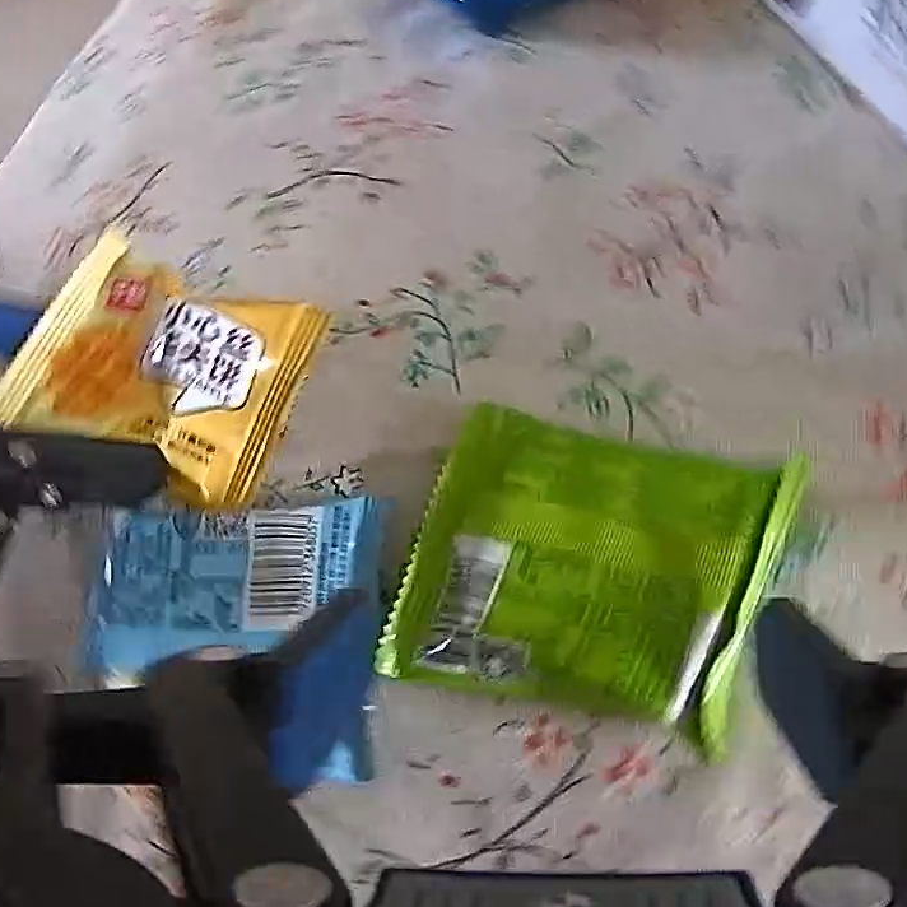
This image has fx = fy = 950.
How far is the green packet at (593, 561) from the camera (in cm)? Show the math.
Real span ≈ 6.1 cm
Opposite edges: (556, 705), (624, 443)
Apparent span = √((624 - 556)² + (705 - 443)²) = 271 px
Distance from the camera = focal length × real span / apparent span = 950 × 6.1 / 271 = 21.4 cm
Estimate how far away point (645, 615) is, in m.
0.19
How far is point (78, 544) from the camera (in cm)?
23.9
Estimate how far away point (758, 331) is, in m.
0.24
